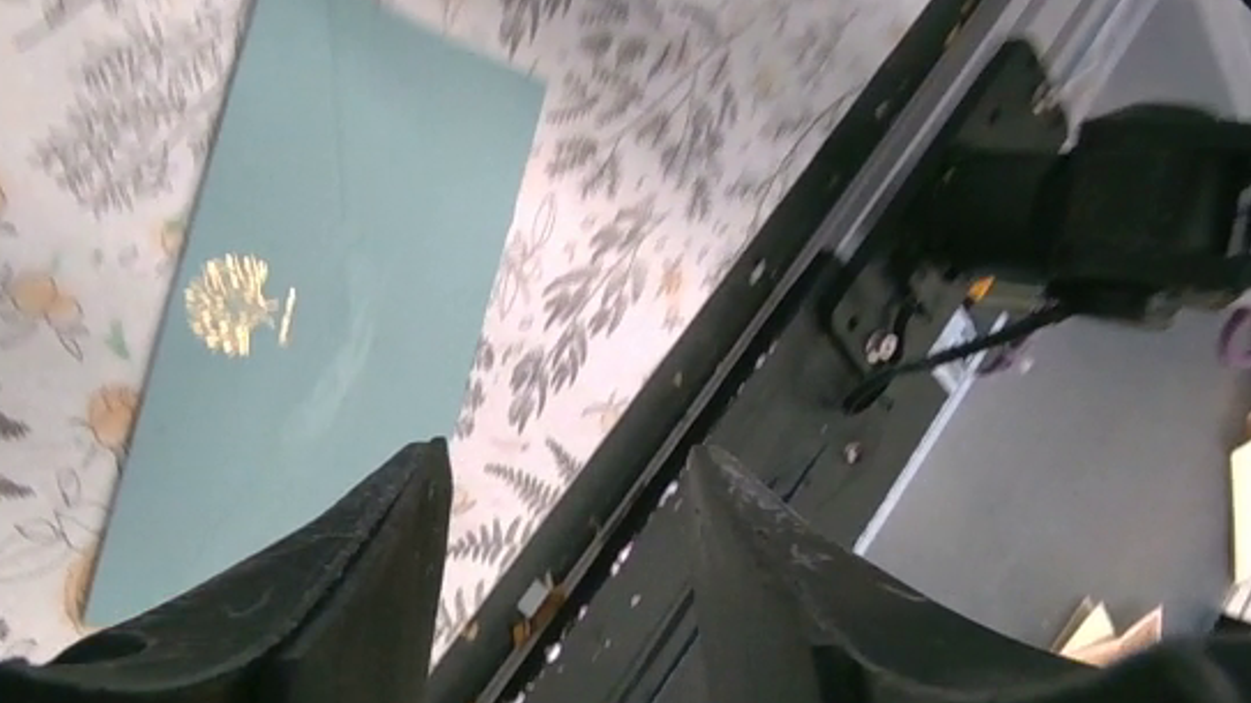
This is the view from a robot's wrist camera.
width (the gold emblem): 2.5cm
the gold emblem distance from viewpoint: 32.2cm
